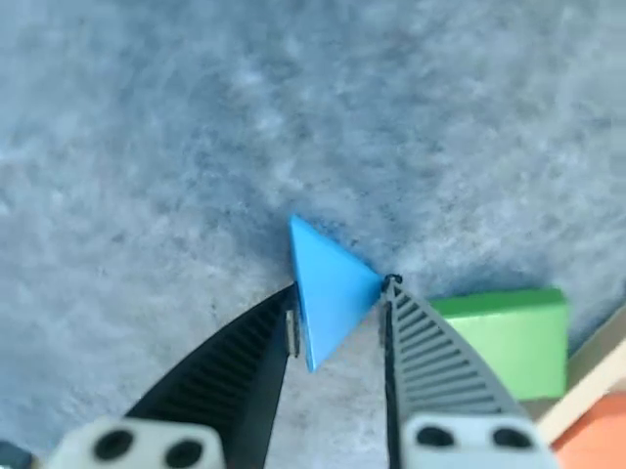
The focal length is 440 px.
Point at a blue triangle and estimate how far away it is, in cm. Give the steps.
Position in the image: (337, 287)
Edges: (299, 294), (380, 282)
Apparent size = sqrt((380 - 299)^2 + (294 - 282)^2) = 82 px
Real size ≈ 2.2 cm
Distance from the camera = focal length * real size / apparent size = 440 * 2.2 / 82 = 11.8 cm
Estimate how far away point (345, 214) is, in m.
0.111
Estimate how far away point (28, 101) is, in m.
0.103
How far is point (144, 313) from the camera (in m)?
0.129
